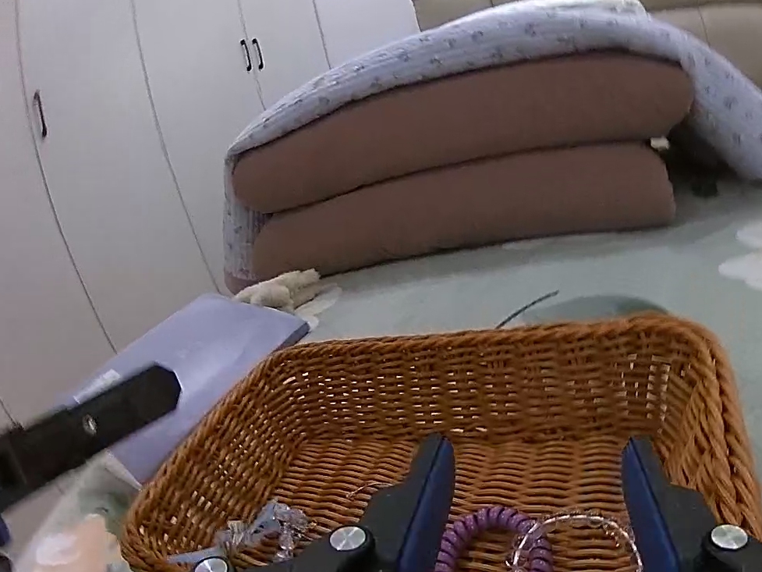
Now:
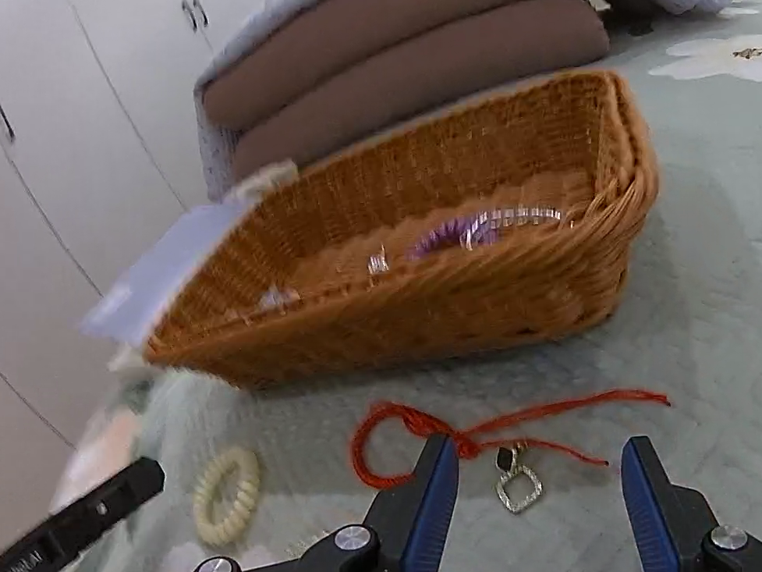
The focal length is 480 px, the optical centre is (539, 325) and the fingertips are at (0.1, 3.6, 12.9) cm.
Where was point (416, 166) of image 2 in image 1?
[455, 382]
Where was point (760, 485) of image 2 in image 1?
out of view
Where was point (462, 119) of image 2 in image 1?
[519, 344]
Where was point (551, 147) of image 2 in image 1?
[619, 405]
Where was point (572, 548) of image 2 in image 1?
out of view
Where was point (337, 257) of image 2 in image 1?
[352, 460]
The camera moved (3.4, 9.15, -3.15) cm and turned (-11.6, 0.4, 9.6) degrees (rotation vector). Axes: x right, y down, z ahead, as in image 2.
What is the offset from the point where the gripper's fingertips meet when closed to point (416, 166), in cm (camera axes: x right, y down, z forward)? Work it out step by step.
Match in image 1: (455, 382)
Lens distortion: too large to triangulate
Depth ≈ 30.0 cm
Right of the camera ≈ -8.2 cm
Down from the camera ≈ -10.6 cm
From the fingertips = (right, down, depth) - fingertips = (-8.2, -10.6, 30.0) - (0.1, 3.6, 12.9) = (-8.3, -14.2, 17.1) cm
If I closed now, would that point be between the fingertips? no
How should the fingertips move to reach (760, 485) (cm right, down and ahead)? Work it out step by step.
Match in image 1: out of view, so can't triangulate
Depth ≈ 12.5 cm
Right of the camera ≈ 6.5 cm
Down from the camera ≈ 4.7 cm
From the fingertips = (right, down, depth) - fingertips = (6.5, 4.7, 12.5) - (0.1, 3.6, 12.9) = (6.4, 1.1, -0.4) cm
If I closed now, would that point be between the fingertips? no
